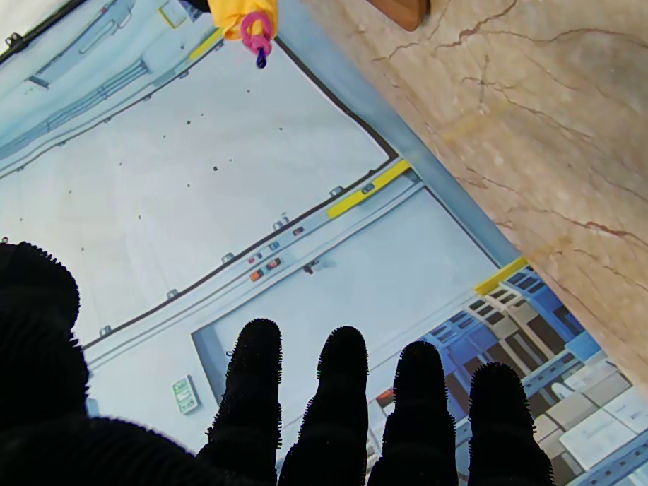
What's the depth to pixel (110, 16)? Around 921 millimetres.
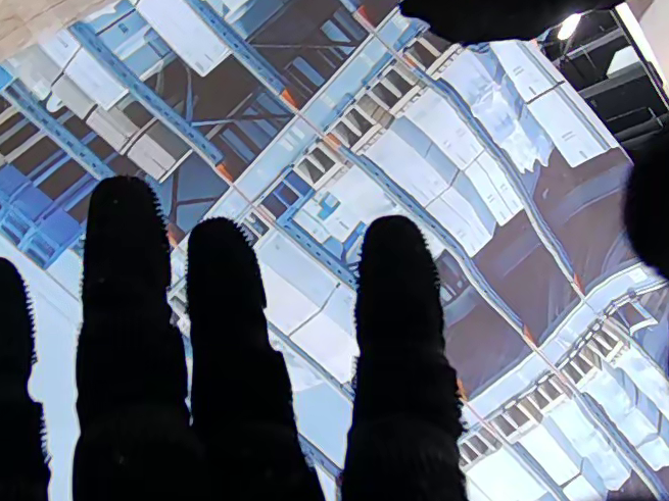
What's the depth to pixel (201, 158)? Around 558 millimetres.
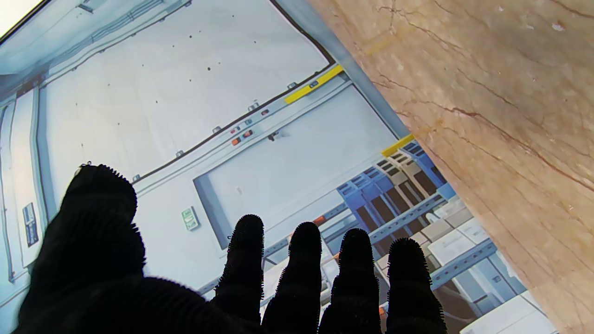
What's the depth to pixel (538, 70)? Around 187 millimetres.
